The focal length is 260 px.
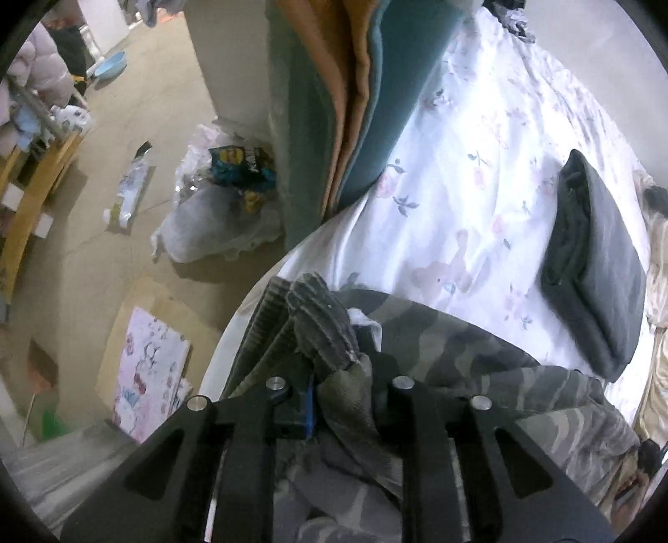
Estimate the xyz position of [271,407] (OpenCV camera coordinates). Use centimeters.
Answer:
(-2.0, 4.3, 7.0)

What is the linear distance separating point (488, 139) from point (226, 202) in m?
0.53

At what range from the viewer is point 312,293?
0.340ft

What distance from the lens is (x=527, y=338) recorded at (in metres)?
0.20

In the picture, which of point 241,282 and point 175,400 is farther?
point 241,282

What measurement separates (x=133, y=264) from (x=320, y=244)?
28.17 inches

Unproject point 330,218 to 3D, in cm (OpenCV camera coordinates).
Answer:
(-0.4, -3.7, 19.0)

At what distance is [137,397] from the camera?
0.40 metres

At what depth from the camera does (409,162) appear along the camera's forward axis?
176 millimetres

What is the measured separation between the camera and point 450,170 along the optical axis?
180mm

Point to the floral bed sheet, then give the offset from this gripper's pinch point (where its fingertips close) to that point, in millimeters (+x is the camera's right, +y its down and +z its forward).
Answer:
(459, 176), offset (101, -109, 51)

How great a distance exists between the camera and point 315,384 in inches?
3.46

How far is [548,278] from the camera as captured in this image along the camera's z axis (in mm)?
192

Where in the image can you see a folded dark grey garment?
(597, 267)

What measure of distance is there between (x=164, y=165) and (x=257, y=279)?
517 millimetres

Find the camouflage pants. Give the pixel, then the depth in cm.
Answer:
(501, 368), 15.7 cm

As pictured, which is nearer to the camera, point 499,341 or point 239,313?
point 499,341

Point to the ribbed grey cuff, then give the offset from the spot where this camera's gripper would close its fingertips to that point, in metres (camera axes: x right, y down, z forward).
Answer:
[317,322], offset (-0.006, -0.014, -0.033)

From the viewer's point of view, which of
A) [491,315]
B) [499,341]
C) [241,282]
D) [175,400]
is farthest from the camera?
[241,282]

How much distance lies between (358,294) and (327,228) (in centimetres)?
5.4

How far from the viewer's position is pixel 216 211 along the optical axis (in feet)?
1.77
